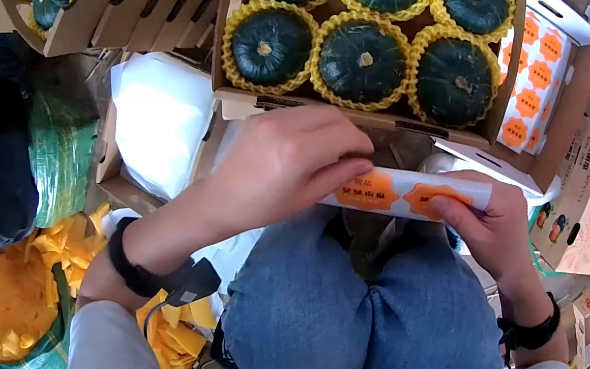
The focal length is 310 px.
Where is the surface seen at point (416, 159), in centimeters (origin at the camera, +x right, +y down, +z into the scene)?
(23.0, -4.8, 56.3)

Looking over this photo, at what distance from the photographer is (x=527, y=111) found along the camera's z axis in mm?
472

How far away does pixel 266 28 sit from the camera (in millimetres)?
284

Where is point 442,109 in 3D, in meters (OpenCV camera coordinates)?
(0.150, -0.077, 0.290)

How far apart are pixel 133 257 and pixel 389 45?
311 millimetres

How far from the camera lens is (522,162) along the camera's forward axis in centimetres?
52.7

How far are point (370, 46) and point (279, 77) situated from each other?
0.322 ft

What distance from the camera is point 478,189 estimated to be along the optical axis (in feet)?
0.688

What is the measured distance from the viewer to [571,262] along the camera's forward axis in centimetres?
41.8

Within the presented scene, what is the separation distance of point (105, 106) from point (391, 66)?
70.0 cm

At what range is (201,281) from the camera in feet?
0.972

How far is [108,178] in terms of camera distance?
0.690 m

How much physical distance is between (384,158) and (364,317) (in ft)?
1.335

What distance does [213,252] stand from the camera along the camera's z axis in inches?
28.02

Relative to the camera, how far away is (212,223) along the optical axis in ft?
0.733

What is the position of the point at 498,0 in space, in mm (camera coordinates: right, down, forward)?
(202, -191, 229)

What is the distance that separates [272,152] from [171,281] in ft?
0.602
